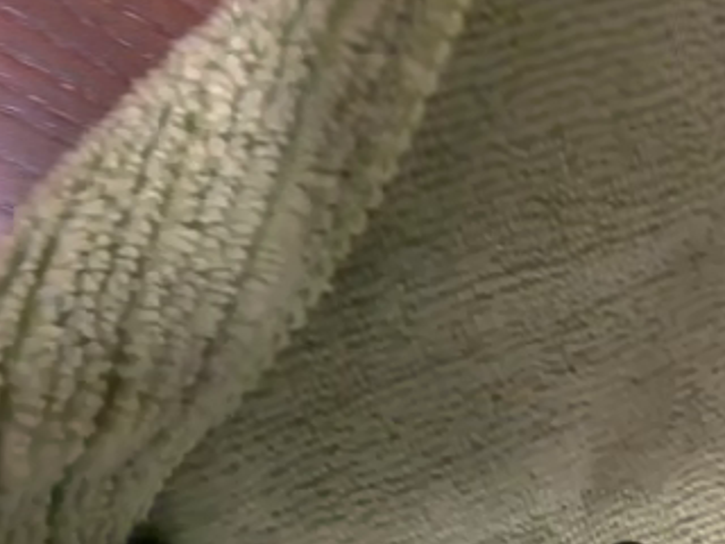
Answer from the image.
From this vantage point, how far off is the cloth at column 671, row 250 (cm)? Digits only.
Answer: 10.3
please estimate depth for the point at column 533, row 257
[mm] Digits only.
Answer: 98
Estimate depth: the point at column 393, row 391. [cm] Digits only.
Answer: 9.8
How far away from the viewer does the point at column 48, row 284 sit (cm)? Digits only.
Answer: 8.3
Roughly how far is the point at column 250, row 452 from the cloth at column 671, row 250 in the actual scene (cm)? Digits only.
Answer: 6.4
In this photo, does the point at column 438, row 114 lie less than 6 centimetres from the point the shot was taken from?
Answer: No.
